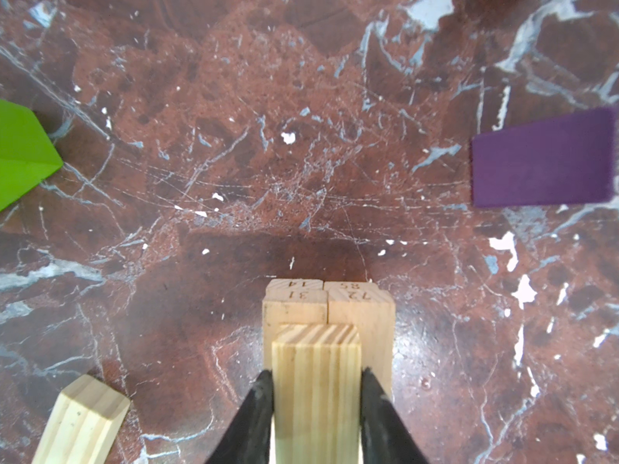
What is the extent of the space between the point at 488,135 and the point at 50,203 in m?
0.207

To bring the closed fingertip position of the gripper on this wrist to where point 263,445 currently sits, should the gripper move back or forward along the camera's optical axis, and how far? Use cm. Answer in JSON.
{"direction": "back", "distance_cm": 1.9}

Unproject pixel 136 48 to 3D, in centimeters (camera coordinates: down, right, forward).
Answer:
(-7.8, -7.8, 12.0)

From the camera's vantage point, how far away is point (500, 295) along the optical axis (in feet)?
0.396

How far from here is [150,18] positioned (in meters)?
0.118

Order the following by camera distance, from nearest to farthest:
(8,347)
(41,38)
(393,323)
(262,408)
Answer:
1. (262,408)
2. (393,323)
3. (41,38)
4. (8,347)

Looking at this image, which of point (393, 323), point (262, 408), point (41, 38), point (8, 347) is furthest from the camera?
point (8, 347)

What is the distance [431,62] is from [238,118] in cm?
8.7

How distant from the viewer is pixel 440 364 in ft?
0.416

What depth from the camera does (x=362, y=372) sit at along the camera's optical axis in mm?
89

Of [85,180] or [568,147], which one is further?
[85,180]

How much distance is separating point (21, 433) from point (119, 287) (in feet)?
0.354

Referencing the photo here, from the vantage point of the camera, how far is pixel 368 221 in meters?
0.121

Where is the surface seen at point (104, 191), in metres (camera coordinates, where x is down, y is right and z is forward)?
(-0.019, -0.101, 0.130)

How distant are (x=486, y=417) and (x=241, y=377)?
12.5 cm

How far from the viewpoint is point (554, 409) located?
125mm

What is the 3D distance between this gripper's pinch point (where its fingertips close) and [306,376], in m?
0.013

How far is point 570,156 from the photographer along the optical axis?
91mm

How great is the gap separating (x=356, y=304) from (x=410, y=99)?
0.280ft

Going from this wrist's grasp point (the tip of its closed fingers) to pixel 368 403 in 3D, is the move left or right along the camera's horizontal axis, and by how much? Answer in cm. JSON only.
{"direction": "right", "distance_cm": 1.7}

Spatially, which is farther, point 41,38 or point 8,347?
point 8,347

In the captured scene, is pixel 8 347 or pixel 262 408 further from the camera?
pixel 8 347

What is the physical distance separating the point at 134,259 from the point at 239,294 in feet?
0.183

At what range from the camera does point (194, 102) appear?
12.1 cm

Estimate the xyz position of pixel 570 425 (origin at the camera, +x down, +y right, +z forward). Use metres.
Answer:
(0.088, 0.128, 0.125)

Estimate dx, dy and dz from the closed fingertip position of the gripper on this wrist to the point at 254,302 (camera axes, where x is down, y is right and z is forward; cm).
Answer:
(-1.8, -2.8, 3.6)

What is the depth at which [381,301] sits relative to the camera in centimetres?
9.7
